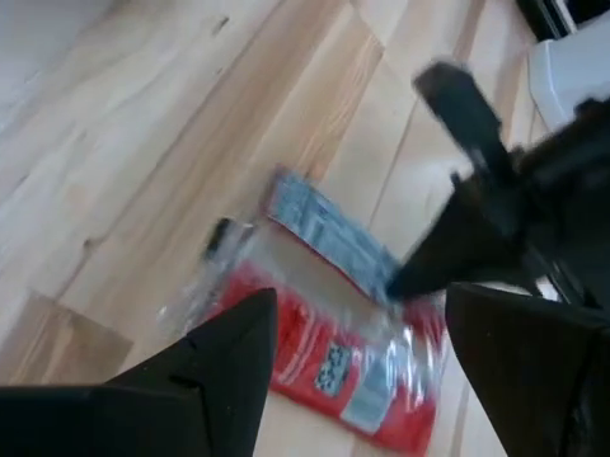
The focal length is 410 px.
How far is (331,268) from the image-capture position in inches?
8.65

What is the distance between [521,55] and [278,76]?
0.450m

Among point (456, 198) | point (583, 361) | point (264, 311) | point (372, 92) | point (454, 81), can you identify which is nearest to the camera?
point (583, 361)

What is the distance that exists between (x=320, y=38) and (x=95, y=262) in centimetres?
21.4

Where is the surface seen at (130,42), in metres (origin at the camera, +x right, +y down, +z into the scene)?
(-0.080, -0.085, 0.191)

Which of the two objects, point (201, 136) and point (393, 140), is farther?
point (393, 140)

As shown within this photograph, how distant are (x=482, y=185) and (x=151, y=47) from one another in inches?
6.71

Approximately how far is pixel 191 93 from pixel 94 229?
8.4 cm

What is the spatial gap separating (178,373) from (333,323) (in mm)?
151

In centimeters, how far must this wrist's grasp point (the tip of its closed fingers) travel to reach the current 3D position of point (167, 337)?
9.7

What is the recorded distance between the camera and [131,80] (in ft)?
0.612

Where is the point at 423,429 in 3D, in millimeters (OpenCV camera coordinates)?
(70, 119, 238)

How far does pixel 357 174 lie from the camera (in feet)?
0.916

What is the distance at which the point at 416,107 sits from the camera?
0.354 metres

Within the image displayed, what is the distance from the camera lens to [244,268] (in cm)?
19.4

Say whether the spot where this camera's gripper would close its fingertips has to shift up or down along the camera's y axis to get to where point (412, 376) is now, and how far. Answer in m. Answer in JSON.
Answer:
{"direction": "down", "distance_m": 0.066}

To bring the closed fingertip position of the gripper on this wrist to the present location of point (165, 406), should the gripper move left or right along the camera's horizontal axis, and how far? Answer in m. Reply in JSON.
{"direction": "left", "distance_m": 0.034}

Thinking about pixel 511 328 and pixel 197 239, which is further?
pixel 197 239

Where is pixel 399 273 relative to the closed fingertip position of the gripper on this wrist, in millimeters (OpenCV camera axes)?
(40, 6, 125)

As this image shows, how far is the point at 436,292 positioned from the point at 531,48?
0.493 m

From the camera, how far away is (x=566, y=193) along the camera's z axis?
17.7 cm

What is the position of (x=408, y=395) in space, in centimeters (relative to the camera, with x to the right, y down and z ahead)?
(5.9, 9.5, 23.1)

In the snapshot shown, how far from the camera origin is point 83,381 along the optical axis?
0.147 meters

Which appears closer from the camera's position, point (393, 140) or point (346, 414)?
point (346, 414)

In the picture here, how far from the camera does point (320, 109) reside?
10.60 inches

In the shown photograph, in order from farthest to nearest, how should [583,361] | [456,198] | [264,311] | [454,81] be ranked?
[456,198] → [454,81] → [264,311] → [583,361]

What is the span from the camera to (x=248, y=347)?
8.5cm
